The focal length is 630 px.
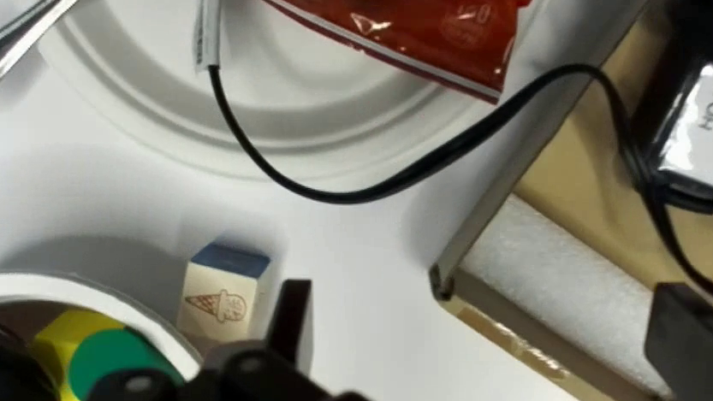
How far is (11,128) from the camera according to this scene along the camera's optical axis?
28.0 centimetres

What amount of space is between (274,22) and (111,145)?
0.295 feet

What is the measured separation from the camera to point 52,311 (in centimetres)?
25.3

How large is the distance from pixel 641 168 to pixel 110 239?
0.229 metres

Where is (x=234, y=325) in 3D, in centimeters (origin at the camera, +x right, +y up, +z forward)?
(-5.0, -5.2, 25.9)

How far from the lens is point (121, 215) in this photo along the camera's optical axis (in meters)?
0.283

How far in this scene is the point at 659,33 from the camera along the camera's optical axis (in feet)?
0.838

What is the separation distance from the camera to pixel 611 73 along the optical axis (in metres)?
0.261

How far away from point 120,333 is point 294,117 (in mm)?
111

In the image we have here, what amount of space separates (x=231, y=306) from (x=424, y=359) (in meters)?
0.094

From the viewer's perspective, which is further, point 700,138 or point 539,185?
point 539,185

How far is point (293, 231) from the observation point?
28.0 centimetres

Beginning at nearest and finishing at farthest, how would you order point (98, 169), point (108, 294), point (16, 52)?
point (108, 294)
point (16, 52)
point (98, 169)

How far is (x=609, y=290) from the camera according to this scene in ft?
0.882

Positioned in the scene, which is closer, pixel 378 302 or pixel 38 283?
pixel 38 283

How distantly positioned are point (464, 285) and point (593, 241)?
6.6 centimetres

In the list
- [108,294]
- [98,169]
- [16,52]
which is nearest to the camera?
[108,294]

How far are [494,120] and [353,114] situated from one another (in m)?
0.058

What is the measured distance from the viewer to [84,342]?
22.4 cm

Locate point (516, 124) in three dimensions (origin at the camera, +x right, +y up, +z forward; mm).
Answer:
(68, 32, 269)

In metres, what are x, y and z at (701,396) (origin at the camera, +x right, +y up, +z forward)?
(0.074, -0.042, 0.133)

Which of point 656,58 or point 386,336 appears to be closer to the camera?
point 656,58

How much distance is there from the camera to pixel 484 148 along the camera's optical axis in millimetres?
272
